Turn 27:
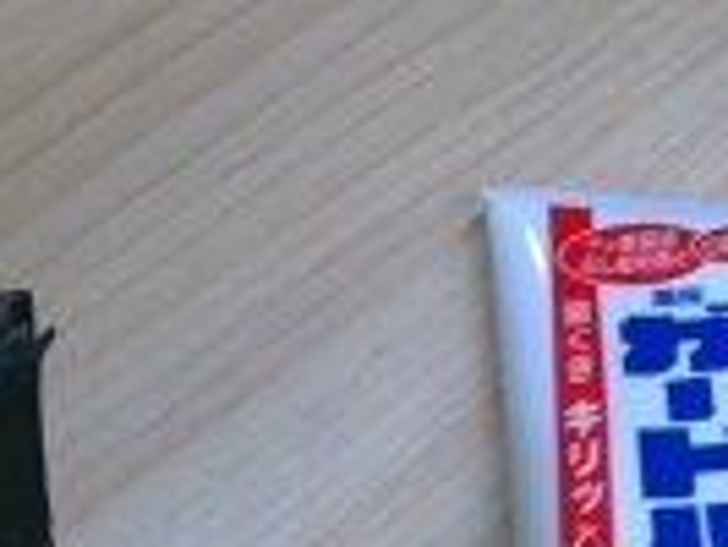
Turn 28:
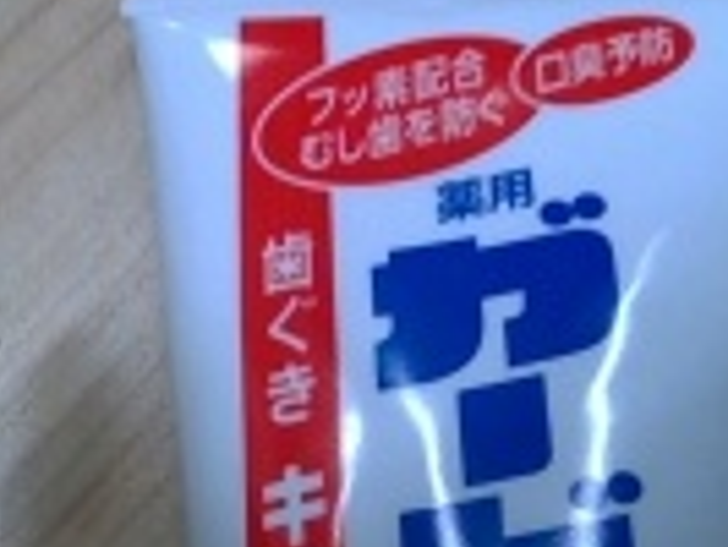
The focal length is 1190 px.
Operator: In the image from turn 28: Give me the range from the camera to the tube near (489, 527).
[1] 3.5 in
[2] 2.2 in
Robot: 1
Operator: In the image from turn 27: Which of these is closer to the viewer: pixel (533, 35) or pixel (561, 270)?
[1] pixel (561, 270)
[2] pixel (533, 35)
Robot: 1
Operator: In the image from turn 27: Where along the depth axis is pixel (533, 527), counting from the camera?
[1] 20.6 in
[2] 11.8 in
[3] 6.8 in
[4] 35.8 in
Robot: 3
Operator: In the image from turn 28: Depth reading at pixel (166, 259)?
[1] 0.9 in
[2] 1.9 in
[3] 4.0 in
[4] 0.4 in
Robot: 3
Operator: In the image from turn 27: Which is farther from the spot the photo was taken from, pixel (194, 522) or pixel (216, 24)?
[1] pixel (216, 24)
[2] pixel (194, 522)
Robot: 1
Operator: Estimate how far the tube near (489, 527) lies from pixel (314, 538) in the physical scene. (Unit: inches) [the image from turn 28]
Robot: 0.5 in
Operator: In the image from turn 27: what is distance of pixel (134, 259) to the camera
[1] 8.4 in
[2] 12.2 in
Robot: 1
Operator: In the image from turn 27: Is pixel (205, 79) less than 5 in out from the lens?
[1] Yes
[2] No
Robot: 2
